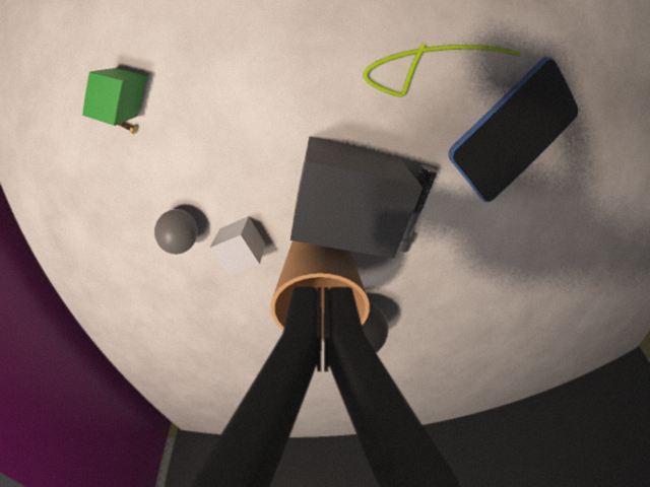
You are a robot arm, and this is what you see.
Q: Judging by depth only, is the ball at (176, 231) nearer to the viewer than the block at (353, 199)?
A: No.
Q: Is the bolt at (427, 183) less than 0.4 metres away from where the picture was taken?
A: Yes.
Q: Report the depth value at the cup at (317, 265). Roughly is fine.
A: 20 centimetres.
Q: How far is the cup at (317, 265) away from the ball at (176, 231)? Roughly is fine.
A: 13 centimetres.
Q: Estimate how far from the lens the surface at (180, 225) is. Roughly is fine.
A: 24 centimetres.
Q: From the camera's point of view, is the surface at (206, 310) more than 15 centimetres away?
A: Yes.
